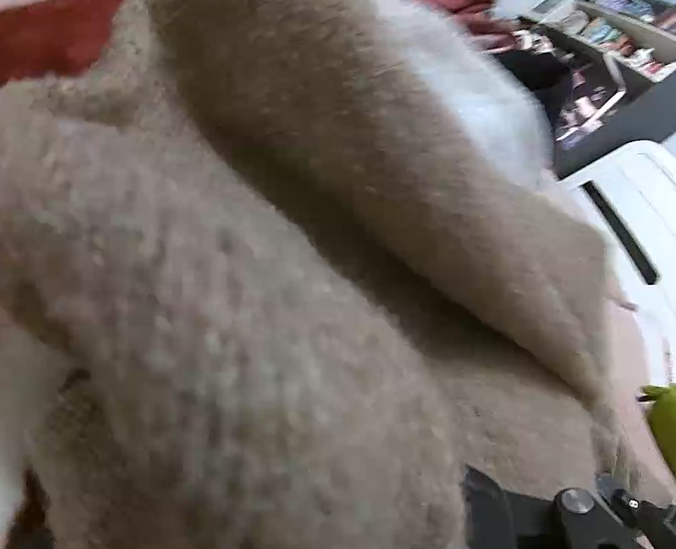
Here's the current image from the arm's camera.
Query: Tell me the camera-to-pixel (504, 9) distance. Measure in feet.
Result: 7.7 feet
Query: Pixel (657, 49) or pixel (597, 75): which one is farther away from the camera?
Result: pixel (597, 75)
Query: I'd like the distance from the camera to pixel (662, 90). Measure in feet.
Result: 3.8 feet
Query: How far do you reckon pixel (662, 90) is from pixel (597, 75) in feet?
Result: 2.0 feet
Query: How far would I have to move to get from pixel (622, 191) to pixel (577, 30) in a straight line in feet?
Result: 4.1 feet
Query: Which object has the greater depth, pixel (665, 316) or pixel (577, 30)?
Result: pixel (577, 30)
